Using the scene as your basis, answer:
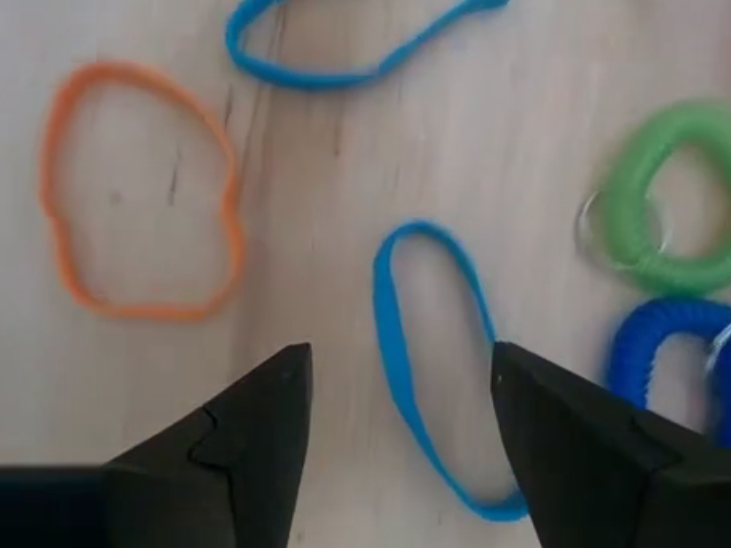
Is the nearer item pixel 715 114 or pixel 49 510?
pixel 49 510

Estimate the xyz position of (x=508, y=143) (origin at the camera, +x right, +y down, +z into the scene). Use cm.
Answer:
(3.8, -3.5, 14.0)

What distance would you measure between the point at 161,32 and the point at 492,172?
0.304 ft

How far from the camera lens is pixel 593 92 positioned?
0.472ft

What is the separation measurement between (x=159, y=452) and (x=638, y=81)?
0.497 feet

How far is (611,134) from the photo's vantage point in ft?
0.47

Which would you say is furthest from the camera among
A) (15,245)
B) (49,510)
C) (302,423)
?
(15,245)

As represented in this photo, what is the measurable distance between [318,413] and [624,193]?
99 mm

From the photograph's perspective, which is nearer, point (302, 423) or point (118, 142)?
point (302, 423)

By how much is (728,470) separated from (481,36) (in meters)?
0.12

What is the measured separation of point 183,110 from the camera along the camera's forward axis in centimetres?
13.1

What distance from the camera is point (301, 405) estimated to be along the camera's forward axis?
0.09 metres

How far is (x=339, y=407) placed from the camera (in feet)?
0.43

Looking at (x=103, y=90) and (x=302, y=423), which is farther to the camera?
(x=103, y=90)

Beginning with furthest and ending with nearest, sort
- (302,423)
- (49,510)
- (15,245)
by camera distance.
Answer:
(15,245), (302,423), (49,510)

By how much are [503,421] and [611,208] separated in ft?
0.24

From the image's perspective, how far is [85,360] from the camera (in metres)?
0.12

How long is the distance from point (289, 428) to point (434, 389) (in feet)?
0.19

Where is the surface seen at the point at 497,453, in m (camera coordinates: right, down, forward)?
(0.034, 0.047, 0.135)

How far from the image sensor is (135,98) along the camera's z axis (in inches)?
5.09

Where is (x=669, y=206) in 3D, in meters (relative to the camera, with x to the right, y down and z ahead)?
(0.084, -0.019, 0.144)

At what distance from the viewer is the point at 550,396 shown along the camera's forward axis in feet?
0.26

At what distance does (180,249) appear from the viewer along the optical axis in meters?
0.13
